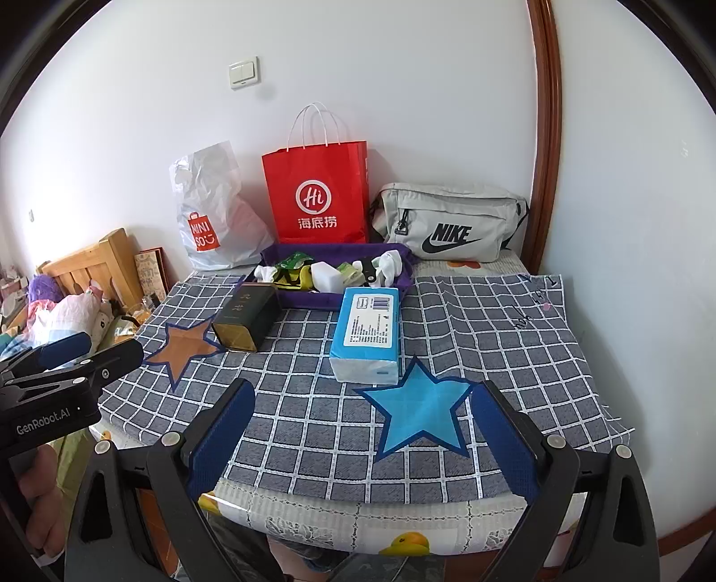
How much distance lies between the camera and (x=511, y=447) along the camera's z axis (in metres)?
0.073

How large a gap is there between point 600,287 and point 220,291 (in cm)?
87.2

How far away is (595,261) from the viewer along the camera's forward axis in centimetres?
45.1

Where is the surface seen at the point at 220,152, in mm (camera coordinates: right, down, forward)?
(-315, -336, 480)

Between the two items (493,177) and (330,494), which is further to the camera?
(493,177)

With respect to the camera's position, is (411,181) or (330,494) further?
(411,181)

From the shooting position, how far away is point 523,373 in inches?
14.32

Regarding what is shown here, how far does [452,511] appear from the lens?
0.746 ft

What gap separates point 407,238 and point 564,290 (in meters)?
0.446

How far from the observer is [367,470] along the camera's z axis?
0.276 m

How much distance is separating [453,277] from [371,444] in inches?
16.03

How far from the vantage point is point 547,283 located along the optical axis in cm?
54.5

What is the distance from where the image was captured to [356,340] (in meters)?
0.370

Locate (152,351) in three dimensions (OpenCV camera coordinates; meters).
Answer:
(-0.423, 0.093, 0.428)

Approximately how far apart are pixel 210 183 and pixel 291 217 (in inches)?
8.71

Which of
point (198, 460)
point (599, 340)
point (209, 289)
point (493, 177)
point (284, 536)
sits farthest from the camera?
point (493, 177)

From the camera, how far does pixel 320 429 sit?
1.063 feet

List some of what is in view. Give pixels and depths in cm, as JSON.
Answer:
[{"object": "blue tissue pack", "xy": [368, 334], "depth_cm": 37.8}, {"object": "dark tin", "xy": [246, 323], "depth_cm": 40.4}, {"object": "purple tray", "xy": [313, 298], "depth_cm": 49.8}, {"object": "grey Nike pouch", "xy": [452, 224], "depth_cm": 58.8}, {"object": "white Miniso bag", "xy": [210, 215], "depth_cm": 54.2}, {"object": "red paper bag", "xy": [318, 197], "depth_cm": 59.8}]
